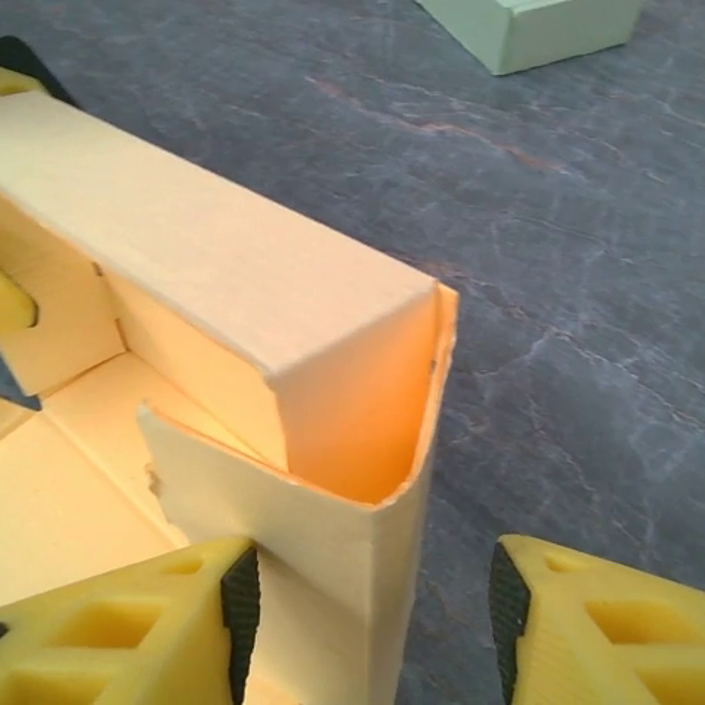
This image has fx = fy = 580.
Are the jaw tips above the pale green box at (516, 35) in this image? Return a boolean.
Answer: False.
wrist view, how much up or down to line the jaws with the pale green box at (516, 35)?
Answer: According to the wrist camera, the pale green box at (516, 35) sits relative to the claw's center line at 9.2 centimetres up.
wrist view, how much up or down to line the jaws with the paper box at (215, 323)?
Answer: According to the wrist camera, the paper box at (215, 323) sits relative to the claw's center line at 3.8 centimetres up.
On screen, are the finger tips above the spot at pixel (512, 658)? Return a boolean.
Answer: True.
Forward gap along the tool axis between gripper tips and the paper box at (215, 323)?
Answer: The along-axis distance from the fingertips to the paper box at (215, 323) works out to 1.1 centimetres.
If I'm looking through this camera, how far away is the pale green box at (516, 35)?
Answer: Seen from the camera, the pale green box at (516, 35) lies at a depth of 34.9 centimetres.
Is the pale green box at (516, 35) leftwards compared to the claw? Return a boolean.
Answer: false
